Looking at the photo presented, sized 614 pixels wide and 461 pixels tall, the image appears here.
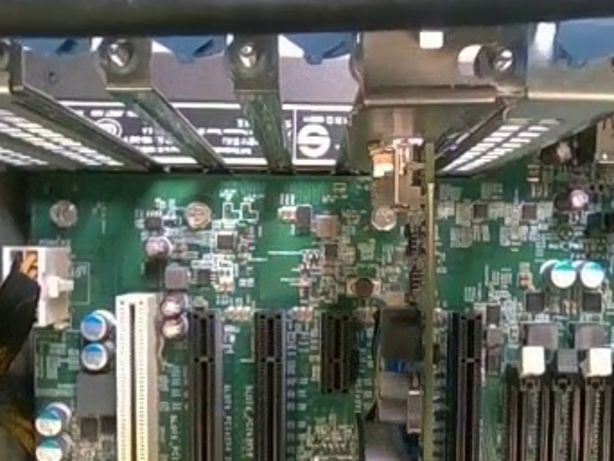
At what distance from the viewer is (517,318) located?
223 mm

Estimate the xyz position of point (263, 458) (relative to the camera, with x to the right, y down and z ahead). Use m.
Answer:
(-0.014, 0.072, 0.219)

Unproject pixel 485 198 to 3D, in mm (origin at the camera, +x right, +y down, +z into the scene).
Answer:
(57, -10, 226)

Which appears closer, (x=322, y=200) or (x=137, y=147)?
(x=137, y=147)

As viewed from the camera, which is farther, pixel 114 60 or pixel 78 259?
pixel 78 259

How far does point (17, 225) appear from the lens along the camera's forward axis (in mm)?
231

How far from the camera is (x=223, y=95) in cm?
12.8

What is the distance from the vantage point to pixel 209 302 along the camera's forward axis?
224mm

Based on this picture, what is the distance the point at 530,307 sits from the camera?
22.3 cm

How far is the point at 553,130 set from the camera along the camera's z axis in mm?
143

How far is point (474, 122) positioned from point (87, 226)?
135 millimetres

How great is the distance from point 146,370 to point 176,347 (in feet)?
0.044

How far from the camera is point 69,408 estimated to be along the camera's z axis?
0.222 metres

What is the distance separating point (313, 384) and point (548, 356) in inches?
2.89

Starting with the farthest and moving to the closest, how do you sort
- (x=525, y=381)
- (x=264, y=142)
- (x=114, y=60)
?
1. (x=525, y=381)
2. (x=264, y=142)
3. (x=114, y=60)

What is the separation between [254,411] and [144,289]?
5.2cm

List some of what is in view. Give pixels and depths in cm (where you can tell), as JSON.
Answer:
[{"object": "green motherboard", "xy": [609, 311], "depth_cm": 22.3}, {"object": "gpu", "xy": [397, 381]}]

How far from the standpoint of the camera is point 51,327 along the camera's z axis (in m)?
0.223
